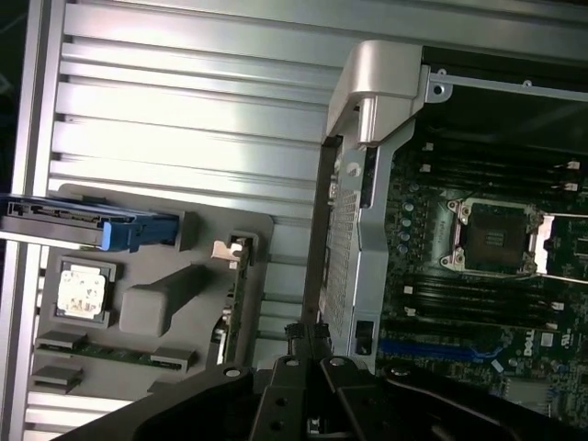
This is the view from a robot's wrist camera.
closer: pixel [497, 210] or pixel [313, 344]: Pixel [313, 344]
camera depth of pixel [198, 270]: 355 mm
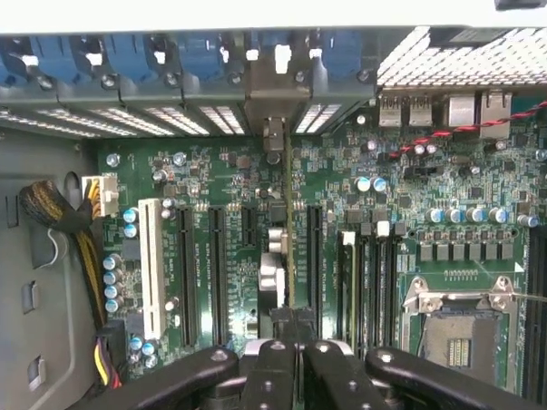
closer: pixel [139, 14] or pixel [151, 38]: Pixel [139, 14]
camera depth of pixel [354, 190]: 226 mm
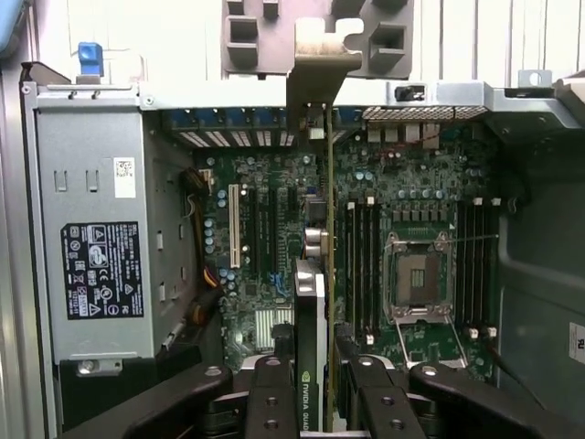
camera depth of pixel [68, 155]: 229 mm
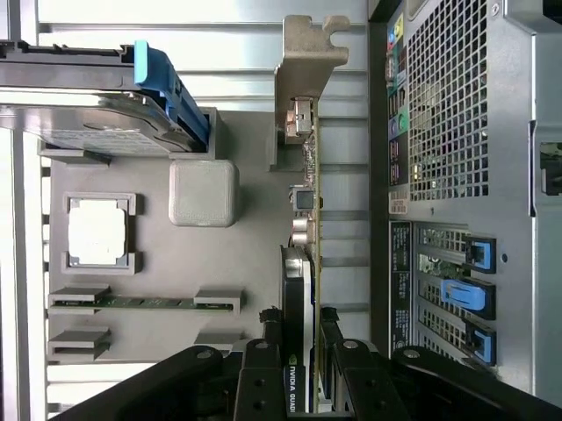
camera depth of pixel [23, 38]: 284 mm
